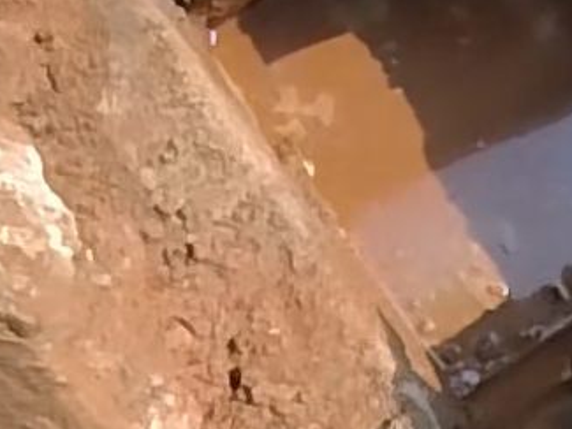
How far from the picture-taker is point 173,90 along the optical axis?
65.3 cm

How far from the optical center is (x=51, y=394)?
0.390 metres

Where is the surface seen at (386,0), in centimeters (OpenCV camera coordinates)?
(9.1, -19.5, 94.6)

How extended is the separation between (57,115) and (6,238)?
0.172m

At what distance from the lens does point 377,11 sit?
95.2cm

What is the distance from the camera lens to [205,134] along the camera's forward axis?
647 millimetres

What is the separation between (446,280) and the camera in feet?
2.982

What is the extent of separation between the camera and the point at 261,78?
952 mm

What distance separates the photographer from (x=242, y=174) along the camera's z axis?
2.106ft

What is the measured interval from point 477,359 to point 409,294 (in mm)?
82

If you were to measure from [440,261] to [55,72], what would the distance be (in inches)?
15.35

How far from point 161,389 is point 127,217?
135 millimetres

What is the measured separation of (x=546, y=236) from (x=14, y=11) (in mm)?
480

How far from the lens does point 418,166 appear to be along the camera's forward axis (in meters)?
0.920

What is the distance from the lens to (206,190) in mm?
645

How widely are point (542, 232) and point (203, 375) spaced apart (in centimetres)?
39.4

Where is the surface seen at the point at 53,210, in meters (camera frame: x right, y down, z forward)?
(-0.115, -0.003, 0.557)

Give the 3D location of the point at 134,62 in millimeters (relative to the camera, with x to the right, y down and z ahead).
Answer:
(-91, -94, 660)
